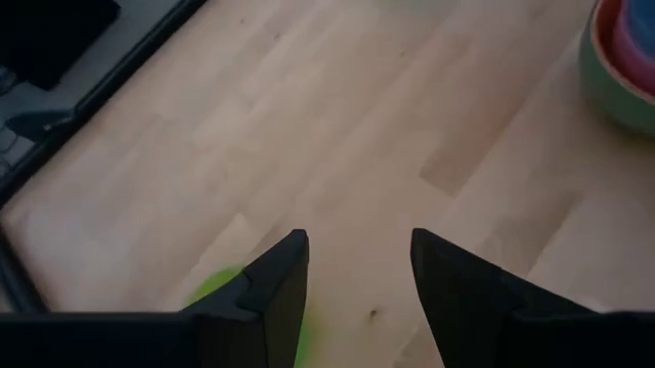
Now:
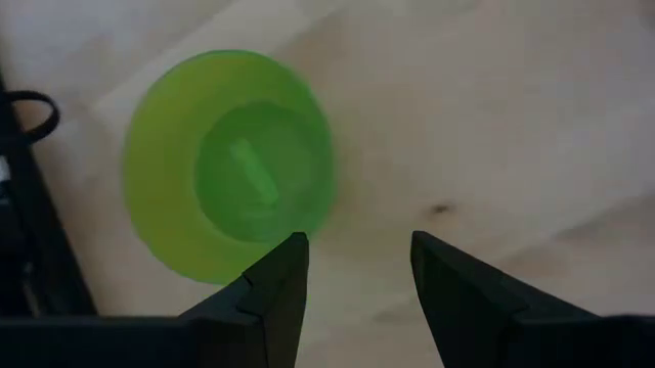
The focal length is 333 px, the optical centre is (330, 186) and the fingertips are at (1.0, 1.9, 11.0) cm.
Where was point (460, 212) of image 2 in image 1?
[385, 312]
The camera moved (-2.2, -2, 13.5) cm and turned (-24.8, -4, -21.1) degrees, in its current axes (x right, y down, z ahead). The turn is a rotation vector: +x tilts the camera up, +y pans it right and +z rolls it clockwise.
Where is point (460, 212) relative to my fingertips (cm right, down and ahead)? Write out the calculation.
Same point in image 1: (385, 312)
Lens distortion: small
Without the rotation = (385, 312) rotated by (24.8, 4, 21.1) degrees = (383, 180)
Parallax in x = 383 − 460 = -77 px
Pixels from centre = 383 − 330 = 53 px
Depth = (focal length × move right − pixels from centre × move ahead) / parallax = (333 × (-2.2) − 53 × 13.5) / (-77) = (-732.6 − 715.5) / (-77) = -1448.1 / (-77) = 18.8 cm
Right of the camera = (x − centre x) × depth / focal length = (460 − 330) × 18.8 / 333 = 7.3 cm
Down from the camera = (y − centre y) × depth / focal length = (212 − 186) × 18.8 / 333 = 1.5 cm
From the fingertips = (right, down, depth) − fingertips = (7.3, 1.5, 18.8) − (1.0, 1.9, 11.0) = (6.3, -0.4, 7.8) cm
Between the fingers? no
